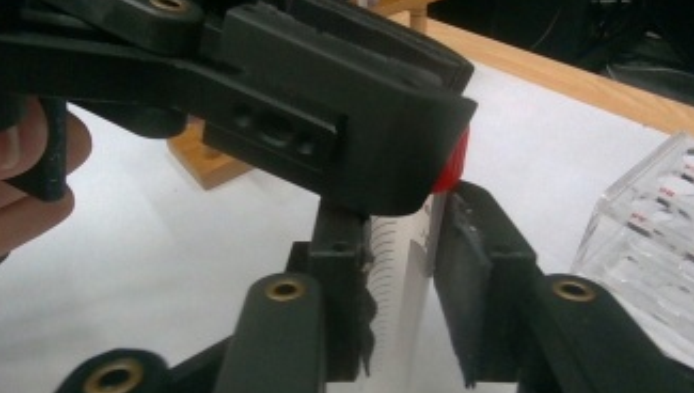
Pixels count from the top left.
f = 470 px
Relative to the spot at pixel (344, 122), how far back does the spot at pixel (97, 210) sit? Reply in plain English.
The spot at pixel (97, 210) is farther by 251 millimetres.
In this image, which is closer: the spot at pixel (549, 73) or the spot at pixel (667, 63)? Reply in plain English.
Closer: the spot at pixel (549, 73)
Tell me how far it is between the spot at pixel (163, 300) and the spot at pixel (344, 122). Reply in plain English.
My estimate is 225 millimetres.
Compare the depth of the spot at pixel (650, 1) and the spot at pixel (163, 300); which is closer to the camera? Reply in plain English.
The spot at pixel (163, 300).
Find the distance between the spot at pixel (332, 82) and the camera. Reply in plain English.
The depth is 66 millimetres.
